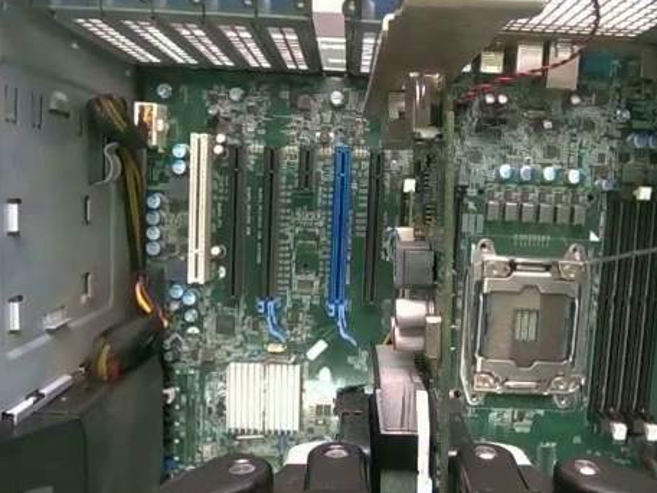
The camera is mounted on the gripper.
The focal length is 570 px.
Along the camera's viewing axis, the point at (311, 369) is fourteen inches out.
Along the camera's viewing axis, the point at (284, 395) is fourteen inches out.
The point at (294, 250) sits thirteen inches from the camera.
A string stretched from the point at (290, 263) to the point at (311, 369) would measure three inches.
